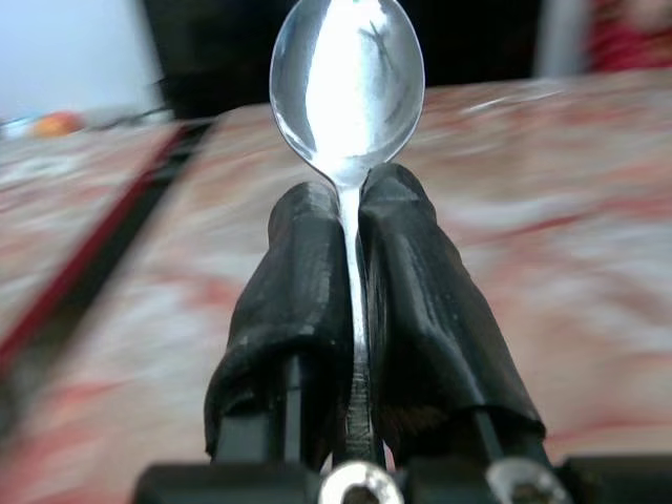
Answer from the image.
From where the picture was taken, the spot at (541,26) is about 37.5 inches away.
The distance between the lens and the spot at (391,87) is 4.4 inches.
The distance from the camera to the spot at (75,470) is 7.6 inches.
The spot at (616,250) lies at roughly 12.4 inches from the camera.
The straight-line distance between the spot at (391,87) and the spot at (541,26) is 41.7 inches.
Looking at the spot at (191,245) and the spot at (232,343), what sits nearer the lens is the spot at (232,343).
